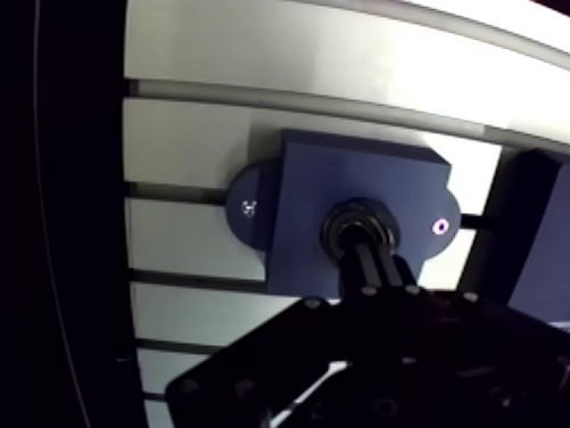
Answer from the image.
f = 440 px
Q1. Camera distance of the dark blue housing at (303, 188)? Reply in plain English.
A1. The camera is 18.3cm from the dark blue housing at (303, 188).

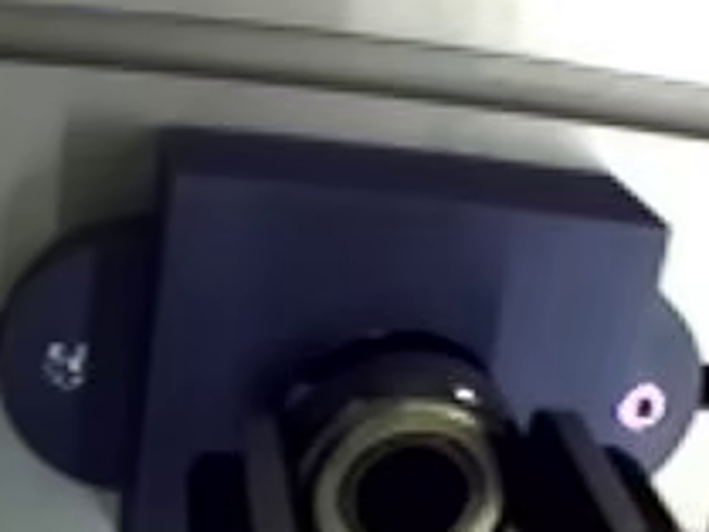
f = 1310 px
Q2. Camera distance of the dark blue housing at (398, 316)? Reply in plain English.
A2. The camera is 18.8cm from the dark blue housing at (398, 316).

